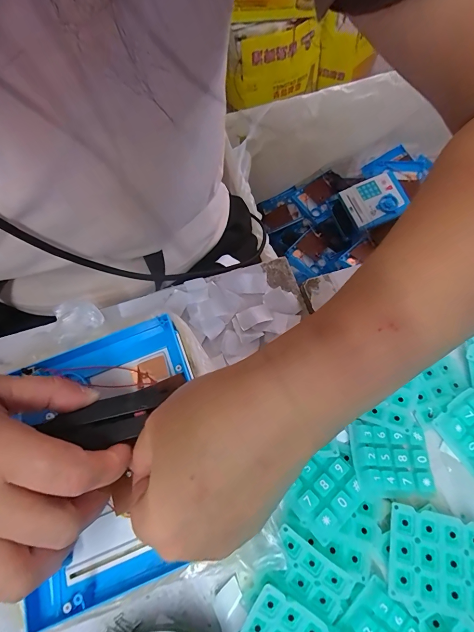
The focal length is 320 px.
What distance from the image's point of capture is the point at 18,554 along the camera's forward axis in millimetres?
148

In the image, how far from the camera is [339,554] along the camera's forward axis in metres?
0.208

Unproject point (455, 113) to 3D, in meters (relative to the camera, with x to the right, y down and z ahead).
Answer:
(0.128, -0.118, 0.189)

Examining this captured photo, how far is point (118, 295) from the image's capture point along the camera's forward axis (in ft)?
1.115

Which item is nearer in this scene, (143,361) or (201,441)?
(201,441)

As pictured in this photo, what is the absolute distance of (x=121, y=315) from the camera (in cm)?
30.6

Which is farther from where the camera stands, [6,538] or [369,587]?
[369,587]

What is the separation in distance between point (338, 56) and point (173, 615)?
4.971ft

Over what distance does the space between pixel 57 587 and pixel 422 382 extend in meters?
0.279

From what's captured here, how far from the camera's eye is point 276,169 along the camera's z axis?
0.845m

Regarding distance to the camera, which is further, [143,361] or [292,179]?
[292,179]

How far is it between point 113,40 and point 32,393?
0.178m

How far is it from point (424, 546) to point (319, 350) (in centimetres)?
17.2

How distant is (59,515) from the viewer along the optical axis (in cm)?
15.4

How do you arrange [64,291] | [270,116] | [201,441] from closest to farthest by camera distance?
[201,441]
[64,291]
[270,116]

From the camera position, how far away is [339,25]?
1.050 m

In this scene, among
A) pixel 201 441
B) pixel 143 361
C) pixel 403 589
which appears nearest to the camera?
pixel 201 441

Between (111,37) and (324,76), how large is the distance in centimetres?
137.3

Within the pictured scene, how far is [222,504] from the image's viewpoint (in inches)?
5.11

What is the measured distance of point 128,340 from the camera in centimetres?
25.7

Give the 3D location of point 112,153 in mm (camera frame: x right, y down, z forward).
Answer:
(-72, -95, 189)

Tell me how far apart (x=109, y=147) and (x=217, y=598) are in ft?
0.962

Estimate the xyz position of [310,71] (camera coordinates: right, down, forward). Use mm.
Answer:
(249, -824, 1086)
